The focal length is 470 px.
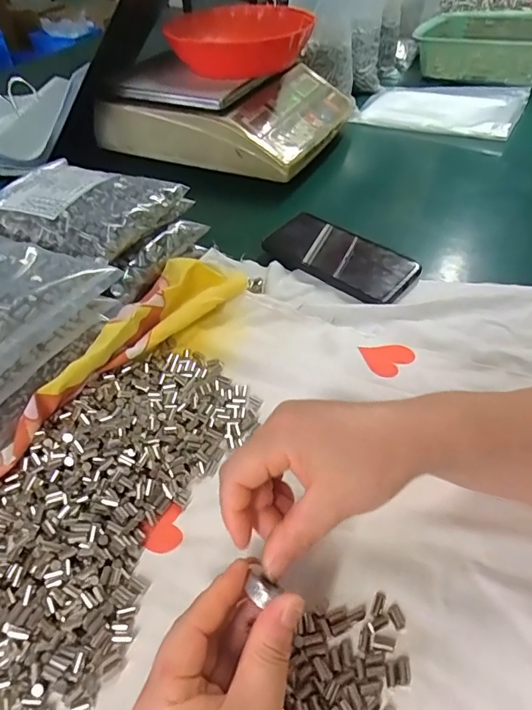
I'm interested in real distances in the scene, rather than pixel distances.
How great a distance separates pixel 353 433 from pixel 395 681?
0.14 metres

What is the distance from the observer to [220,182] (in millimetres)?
693

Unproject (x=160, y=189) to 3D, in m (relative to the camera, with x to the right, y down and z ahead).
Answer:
(-0.102, -0.160, 0.449)

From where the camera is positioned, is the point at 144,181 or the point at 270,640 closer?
the point at 270,640

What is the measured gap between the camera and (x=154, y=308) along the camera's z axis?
1.376 feet

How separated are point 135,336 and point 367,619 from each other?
0.918 feet

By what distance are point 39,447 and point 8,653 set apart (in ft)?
0.42

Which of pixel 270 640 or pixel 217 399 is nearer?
pixel 270 640

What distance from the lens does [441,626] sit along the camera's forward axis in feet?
0.86

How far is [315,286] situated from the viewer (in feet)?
1.59

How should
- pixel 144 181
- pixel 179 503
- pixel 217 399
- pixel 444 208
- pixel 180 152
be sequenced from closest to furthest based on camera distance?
1. pixel 179 503
2. pixel 217 399
3. pixel 144 181
4. pixel 444 208
5. pixel 180 152

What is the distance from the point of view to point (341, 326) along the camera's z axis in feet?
1.42

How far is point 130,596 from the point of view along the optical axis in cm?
28.1

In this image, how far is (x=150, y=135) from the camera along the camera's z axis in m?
0.65

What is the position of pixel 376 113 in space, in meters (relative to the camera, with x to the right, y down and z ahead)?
(0.183, -0.401, 0.772)

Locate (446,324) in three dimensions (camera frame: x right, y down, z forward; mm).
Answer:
(166, -28, 428)

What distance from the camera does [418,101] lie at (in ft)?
2.60

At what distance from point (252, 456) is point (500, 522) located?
18.0 centimetres

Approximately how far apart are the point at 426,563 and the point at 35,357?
0.30 metres

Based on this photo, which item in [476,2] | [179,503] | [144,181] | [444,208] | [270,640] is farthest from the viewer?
[476,2]

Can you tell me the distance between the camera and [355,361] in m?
0.41

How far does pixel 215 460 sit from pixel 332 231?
302mm

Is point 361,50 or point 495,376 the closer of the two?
point 495,376
